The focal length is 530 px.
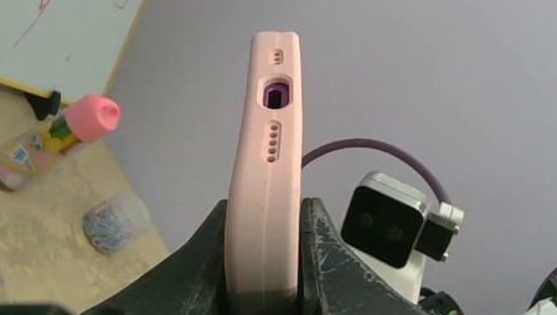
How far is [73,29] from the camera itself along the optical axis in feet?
2.145

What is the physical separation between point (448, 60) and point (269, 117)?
70.7 cm

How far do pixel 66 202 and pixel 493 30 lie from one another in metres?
0.613

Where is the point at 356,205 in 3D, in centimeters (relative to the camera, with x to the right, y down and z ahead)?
(4.5, 2.7, 30.3)

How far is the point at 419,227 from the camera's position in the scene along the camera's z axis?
0.290 m

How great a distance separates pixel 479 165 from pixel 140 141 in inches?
19.99

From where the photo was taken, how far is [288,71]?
0.121 metres

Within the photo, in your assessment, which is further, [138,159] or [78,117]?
[138,159]

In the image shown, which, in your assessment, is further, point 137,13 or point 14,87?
point 137,13

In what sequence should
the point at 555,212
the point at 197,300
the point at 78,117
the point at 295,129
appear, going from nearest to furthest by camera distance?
the point at 197,300, the point at 295,129, the point at 78,117, the point at 555,212

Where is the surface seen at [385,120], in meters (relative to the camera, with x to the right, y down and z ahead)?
(0.157, -0.054, 0.775)

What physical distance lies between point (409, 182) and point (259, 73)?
2.229ft

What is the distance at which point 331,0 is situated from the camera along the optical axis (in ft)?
2.562

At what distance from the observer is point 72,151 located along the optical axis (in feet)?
1.726

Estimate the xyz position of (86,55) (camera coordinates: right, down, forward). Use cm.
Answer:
(-24.9, -13.4, 69.6)

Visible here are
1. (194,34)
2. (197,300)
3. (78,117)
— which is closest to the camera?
(197,300)

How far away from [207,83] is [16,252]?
393mm

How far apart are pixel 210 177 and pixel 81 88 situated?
22.6cm

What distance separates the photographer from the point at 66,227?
592 mm

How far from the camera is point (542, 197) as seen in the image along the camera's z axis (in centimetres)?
74.6

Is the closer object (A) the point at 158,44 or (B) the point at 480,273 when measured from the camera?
(B) the point at 480,273

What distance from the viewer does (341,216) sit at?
0.787 metres

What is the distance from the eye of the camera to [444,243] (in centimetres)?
29.0
